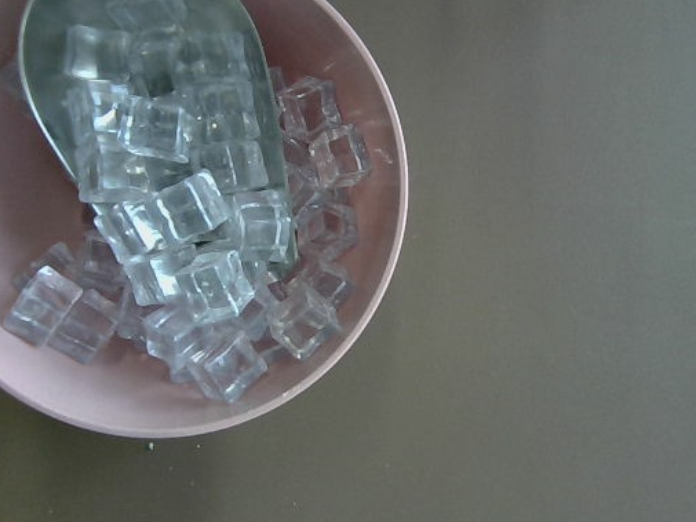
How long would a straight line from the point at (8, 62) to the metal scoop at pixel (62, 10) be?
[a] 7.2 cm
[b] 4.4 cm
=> b
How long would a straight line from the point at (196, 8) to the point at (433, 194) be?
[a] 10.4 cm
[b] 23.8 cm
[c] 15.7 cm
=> c
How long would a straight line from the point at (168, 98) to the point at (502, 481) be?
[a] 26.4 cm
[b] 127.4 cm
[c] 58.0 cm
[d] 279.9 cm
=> a
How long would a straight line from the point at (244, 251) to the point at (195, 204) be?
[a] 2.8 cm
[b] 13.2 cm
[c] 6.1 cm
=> a
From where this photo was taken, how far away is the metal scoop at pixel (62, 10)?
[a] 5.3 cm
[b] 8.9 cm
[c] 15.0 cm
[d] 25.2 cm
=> d
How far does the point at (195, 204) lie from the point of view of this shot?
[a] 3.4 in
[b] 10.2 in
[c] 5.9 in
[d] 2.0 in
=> b
